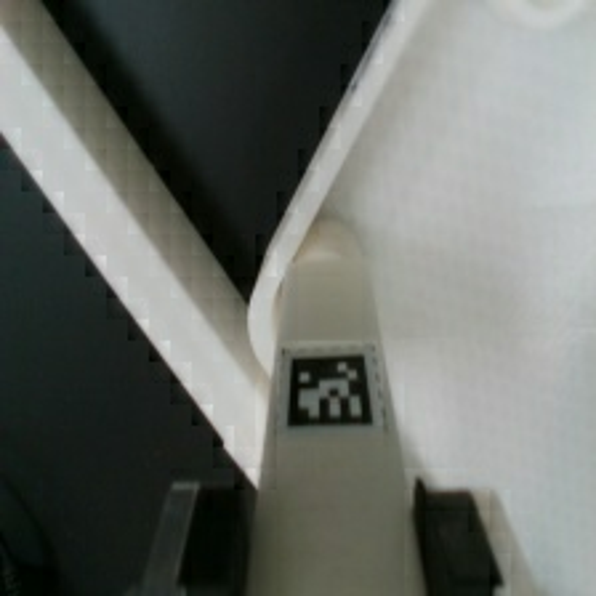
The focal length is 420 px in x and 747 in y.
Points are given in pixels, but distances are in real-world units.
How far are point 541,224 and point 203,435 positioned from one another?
163 millimetres

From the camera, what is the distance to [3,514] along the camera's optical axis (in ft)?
0.80

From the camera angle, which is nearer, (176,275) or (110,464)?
(176,275)

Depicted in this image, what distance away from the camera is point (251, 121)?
17.7cm

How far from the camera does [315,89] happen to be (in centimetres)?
17.1

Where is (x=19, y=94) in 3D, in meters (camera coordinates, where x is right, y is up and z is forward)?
(-0.107, 0.042, 0.160)

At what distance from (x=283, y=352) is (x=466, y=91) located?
10.7 centimetres

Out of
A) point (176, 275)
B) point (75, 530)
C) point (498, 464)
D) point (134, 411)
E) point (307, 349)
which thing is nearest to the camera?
point (307, 349)

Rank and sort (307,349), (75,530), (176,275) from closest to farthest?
(307,349) < (176,275) < (75,530)

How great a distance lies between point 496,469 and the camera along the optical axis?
0.644 ft

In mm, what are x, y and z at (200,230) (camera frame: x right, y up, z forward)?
(-46, 16, 190)

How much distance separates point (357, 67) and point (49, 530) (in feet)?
0.73

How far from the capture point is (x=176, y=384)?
0.21 metres

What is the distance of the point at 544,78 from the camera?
0.16 meters

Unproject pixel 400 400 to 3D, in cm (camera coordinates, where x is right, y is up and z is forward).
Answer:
(4.5, -2.8, 19.4)

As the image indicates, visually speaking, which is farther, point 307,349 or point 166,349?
point 166,349

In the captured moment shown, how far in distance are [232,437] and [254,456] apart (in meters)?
0.01

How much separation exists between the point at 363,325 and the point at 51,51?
14.6 centimetres

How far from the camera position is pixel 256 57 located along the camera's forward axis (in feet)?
0.56

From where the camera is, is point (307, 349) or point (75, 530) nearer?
point (307, 349)

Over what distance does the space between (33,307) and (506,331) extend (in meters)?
0.22

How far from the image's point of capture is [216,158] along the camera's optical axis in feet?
0.60

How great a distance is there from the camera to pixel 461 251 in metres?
0.18
